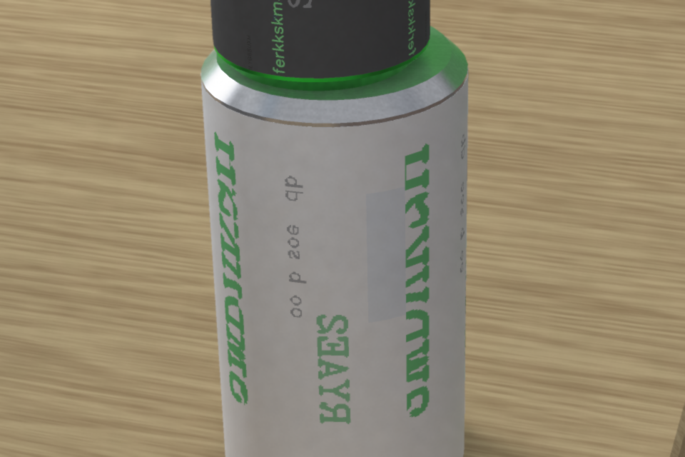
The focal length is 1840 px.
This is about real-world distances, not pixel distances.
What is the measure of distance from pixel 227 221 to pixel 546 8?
1.250 feet

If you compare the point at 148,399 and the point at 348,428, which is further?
the point at 148,399

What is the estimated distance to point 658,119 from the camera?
70.0cm

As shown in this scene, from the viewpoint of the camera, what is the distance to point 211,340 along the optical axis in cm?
56.6

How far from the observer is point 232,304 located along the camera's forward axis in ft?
1.523

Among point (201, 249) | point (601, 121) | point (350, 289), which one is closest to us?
point (350, 289)

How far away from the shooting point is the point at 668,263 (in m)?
0.602

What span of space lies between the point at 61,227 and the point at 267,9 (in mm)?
234

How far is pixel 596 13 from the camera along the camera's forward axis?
796mm

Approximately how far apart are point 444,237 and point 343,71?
0.054 m

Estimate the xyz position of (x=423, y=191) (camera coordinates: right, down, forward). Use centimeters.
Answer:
(1.9, -0.9, 44.2)

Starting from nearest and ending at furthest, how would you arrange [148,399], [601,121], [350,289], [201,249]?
[350,289] < [148,399] < [201,249] < [601,121]

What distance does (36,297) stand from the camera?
0.592m

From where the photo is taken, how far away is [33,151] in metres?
0.687

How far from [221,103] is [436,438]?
108mm

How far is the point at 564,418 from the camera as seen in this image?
0.525 meters

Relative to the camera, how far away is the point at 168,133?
699 mm

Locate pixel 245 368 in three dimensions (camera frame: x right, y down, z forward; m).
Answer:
(-0.025, 0.036, 0.470)

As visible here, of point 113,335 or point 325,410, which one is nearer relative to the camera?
point 325,410

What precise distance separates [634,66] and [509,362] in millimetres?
230

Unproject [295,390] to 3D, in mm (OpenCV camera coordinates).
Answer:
(-12, 41, 462)
